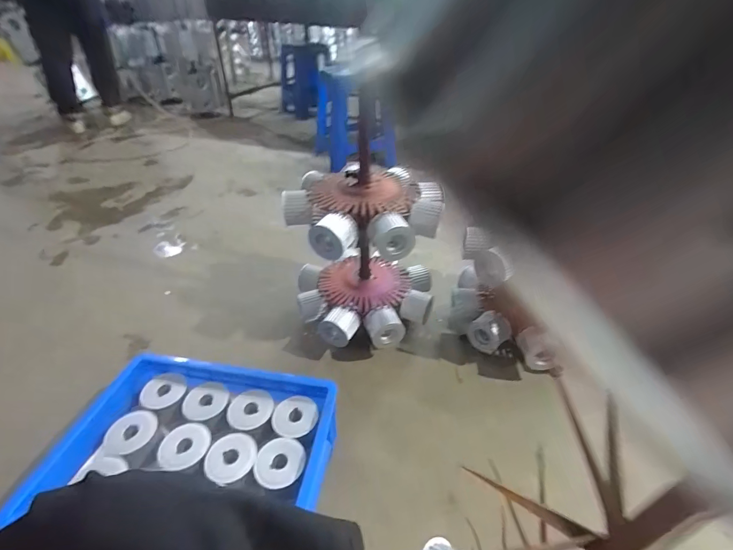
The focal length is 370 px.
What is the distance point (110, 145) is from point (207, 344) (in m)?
1.76

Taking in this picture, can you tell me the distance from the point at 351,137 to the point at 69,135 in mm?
1664

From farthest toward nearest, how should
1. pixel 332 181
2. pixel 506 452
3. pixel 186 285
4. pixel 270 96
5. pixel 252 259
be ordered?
pixel 270 96 → pixel 252 259 → pixel 186 285 → pixel 332 181 → pixel 506 452

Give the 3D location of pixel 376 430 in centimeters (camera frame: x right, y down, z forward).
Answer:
(2.1, 30.9, 72.4)

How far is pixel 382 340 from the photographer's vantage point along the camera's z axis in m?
0.83

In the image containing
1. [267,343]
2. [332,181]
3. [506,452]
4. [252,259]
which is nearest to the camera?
[506,452]

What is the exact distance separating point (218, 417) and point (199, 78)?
2.46 meters

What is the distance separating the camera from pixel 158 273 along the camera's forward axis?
1179 millimetres

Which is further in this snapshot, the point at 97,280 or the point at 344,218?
the point at 97,280

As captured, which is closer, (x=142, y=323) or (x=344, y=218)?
(x=344, y=218)

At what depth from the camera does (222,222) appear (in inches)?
58.65

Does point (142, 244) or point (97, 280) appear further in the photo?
point (142, 244)

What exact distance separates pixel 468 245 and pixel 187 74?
2.48 m

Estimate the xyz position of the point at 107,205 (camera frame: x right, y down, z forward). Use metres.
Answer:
(-1.104, -0.298, 1.559)

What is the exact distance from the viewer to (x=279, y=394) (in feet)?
2.21

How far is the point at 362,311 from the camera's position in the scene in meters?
0.86

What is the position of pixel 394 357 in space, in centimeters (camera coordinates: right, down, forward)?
(6.7, 20.0, 88.8)

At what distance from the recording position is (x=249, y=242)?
4.792ft

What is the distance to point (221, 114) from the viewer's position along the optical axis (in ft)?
8.37

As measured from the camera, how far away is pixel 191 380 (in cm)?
68.7

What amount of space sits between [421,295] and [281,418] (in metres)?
0.42

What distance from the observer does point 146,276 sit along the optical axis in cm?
117.5

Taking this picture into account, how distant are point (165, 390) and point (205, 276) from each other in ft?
1.90
